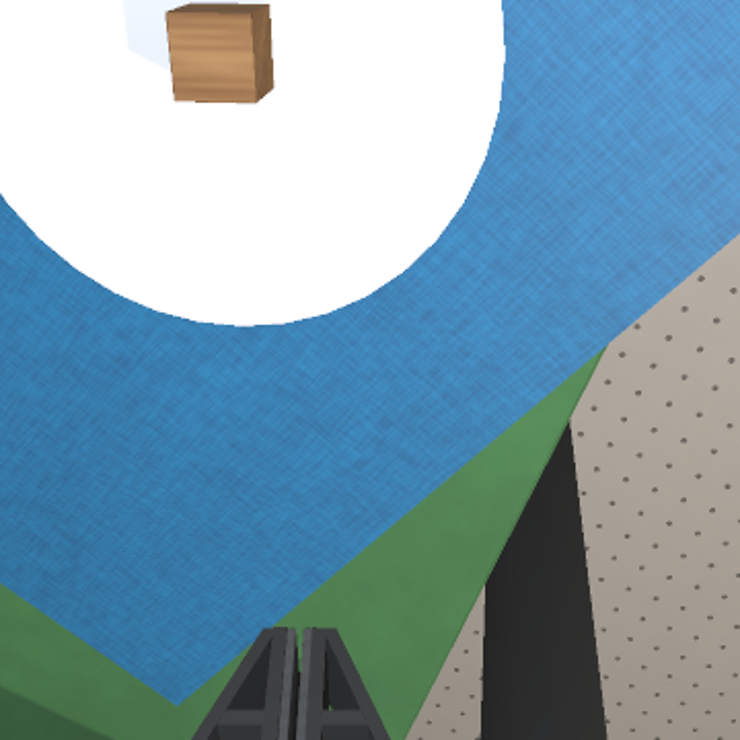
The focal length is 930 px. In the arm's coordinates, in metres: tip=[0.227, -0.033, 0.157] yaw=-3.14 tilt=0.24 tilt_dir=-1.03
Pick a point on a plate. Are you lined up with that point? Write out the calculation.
Plate: at (229, 175)
Spot straight below the gripper: (430, 178)
Gap right in the image ≈ -0.082 m
Gap up in the image ≈ -0.006 m
Image right, in the arm's axes = (cos(yaw), sin(yaw)) = (cos(-3.14), sin(-3.14)) = (-1.000, -0.002)
Image up, in the arm's axes = (-sin(yaw), cos(yaw)) = (0.002, -1.000)
Move = gap right × image right + gap up × image up = -0.082 × (-1.000, -0.002) + (-0.006) × (0.002, -1.000) = (0.082, 0.006) m
New position = tip + move = (0.227, -0.033) + (0.082, 0.006) = (0.309, -0.027) m
Length of the move = √(0.082² + 0.006²) = 0.082 m
Lined up (within 0.02 m)? 0.082 ≥ 0.02, so no
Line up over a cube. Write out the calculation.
Cube: at (220, 52)
Spot straight below the gripper: (430, 178)
Gap right in the image ≈ -0.074 m
Gap up in the image ≈ 0.046 m
Image right, in the arm's axes = (cos(yaw), sin(yaw)) = (cos(-3.14), sin(-3.14)) = (-1.000, -0.002)
Image up, in the arm's axes = (-sin(yaw), cos(yaw)) = (0.002, -1.000)
Move = gap right × image right + gap up × image up = -0.074 × (-1.000, -0.002) + 0.046 × (0.002, -1.000) = (0.074, -0.046) m
New position = tip + move = (0.227, -0.033) + (0.074, -0.046) = (0.301, -0.079) m
Length of the move = √(0.074² + (-0.046)²) = 0.087 m
Lined up before the move (within 0.02 m)? 0.087 ≥ 0.02, so no
